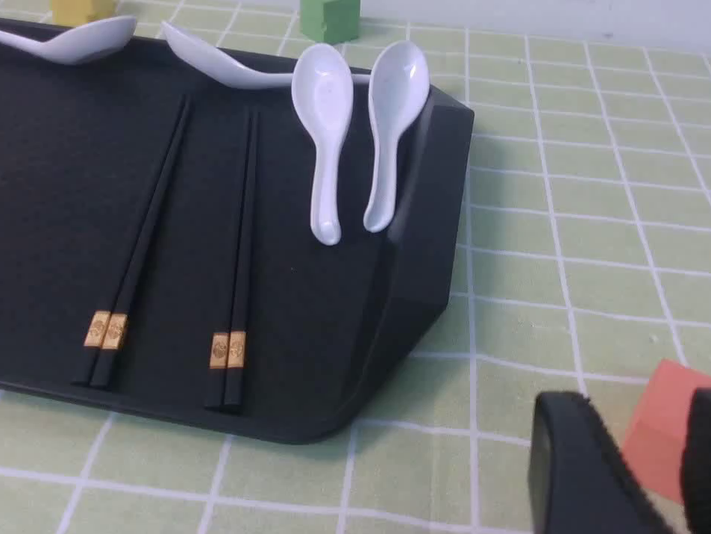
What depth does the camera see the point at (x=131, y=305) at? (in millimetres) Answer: 314 millimetres
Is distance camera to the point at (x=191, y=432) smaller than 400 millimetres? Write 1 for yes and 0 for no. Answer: 1
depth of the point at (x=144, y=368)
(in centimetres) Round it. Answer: 29 centimetres
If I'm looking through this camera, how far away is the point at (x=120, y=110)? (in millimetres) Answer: 439 millimetres
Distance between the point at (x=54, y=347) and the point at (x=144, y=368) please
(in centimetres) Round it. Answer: 4 centimetres
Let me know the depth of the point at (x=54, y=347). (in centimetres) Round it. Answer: 29 centimetres
